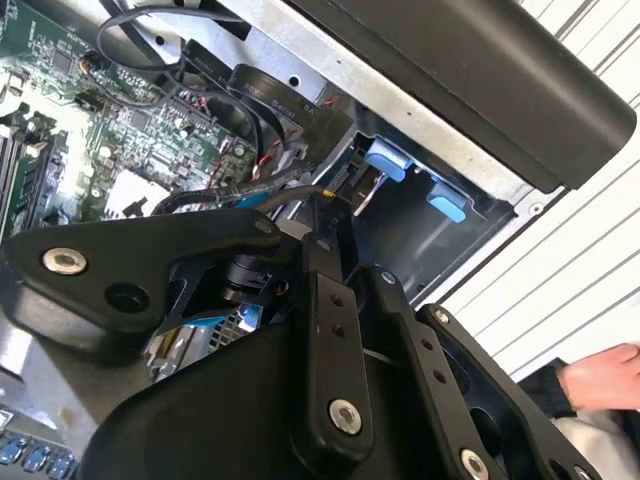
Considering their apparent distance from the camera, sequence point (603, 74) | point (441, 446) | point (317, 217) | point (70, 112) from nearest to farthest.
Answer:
1. point (441, 446)
2. point (317, 217)
3. point (603, 74)
4. point (70, 112)

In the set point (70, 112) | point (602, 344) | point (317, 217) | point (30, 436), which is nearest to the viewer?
point (317, 217)

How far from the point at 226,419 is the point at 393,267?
0.543ft

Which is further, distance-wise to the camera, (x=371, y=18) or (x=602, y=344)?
(x=602, y=344)

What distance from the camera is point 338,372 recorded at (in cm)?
7.4

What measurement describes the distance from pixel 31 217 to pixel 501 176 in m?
0.360

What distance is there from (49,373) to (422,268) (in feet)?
0.527

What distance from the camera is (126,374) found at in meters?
0.067

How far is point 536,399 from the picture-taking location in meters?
0.579

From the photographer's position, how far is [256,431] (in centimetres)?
6.4

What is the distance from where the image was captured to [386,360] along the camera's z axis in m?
0.095

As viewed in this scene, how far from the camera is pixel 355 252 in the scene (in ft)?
0.451

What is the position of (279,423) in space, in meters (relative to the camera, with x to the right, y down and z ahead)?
(-0.007, 0.032, 0.068)

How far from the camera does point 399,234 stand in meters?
0.232

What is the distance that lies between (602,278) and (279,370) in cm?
39.1

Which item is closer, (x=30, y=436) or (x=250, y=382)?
(x=250, y=382)

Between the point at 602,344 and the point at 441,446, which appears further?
the point at 602,344

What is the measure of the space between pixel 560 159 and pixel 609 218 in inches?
9.76

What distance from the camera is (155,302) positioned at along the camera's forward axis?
0.071 m

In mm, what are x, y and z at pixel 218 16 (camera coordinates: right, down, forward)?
(-45, -99, 174)

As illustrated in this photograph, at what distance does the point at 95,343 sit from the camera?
0.064 metres

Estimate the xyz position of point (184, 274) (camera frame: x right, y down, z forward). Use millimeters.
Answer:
(-30, 8, 90)

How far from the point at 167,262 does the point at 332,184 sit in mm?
97
